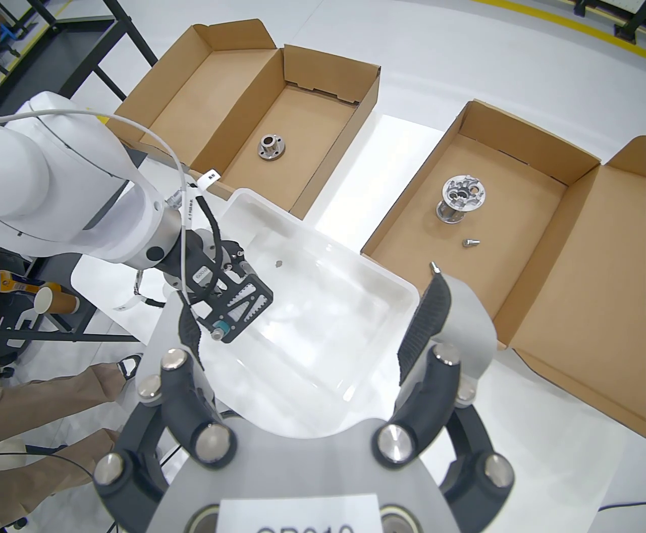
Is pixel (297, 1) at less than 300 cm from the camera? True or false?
true
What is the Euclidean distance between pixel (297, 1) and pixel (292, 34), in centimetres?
approx. 34.3 cm
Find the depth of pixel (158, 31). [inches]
approx. 49.0 in
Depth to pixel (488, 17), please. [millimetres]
approx. 1116 mm
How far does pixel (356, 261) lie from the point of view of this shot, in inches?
approx. 13.0 in
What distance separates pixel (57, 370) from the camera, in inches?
approx. 42.6 in
